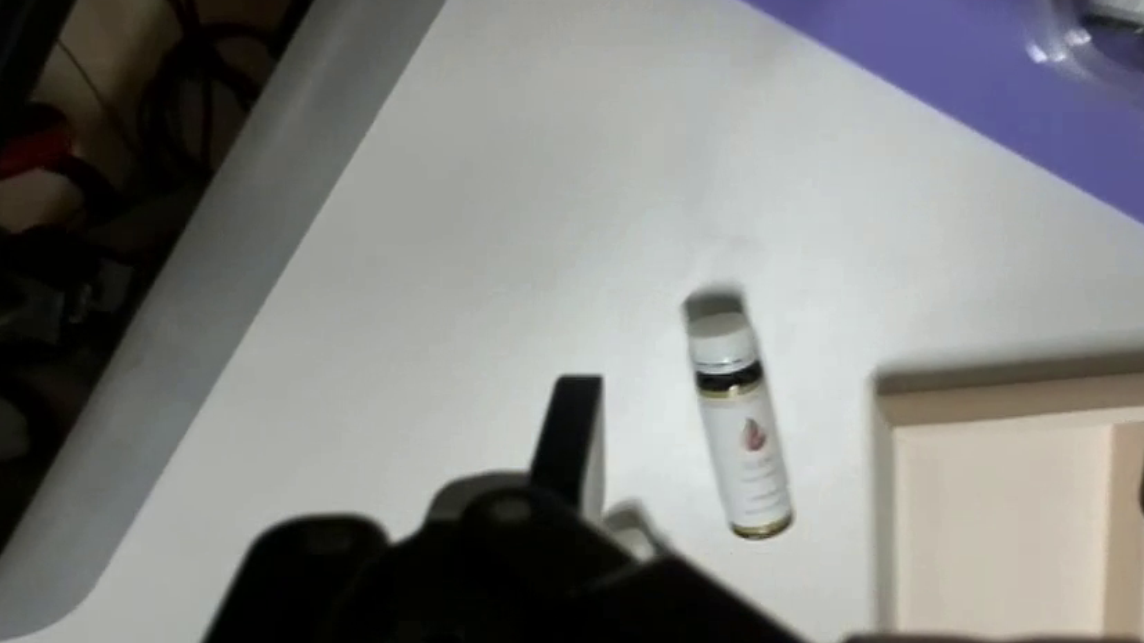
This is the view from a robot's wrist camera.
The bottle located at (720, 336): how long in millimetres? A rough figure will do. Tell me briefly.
Maybe 83 millimeters.
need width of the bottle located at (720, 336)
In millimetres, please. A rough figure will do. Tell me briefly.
24 millimeters or so.
